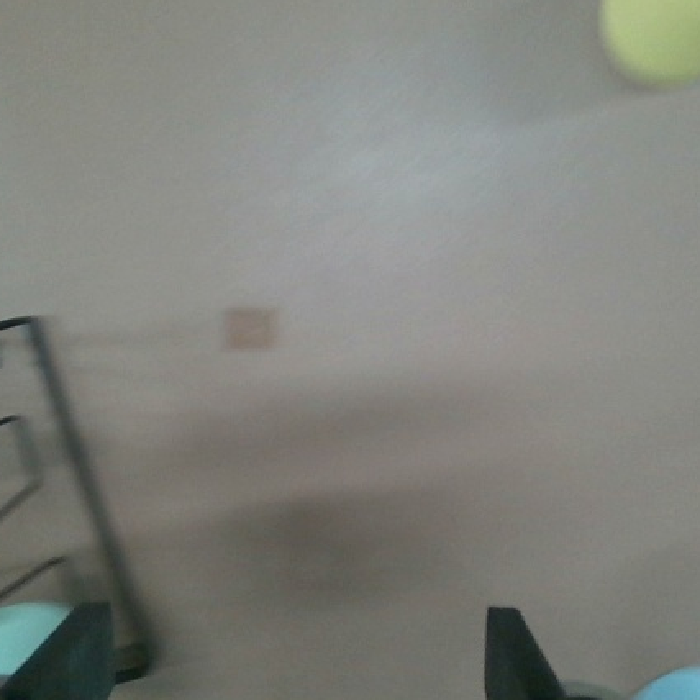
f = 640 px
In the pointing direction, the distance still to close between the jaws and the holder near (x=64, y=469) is 21.3 centimetres.
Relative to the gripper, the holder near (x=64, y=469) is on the left.
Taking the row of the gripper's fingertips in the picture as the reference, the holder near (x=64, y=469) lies above it.
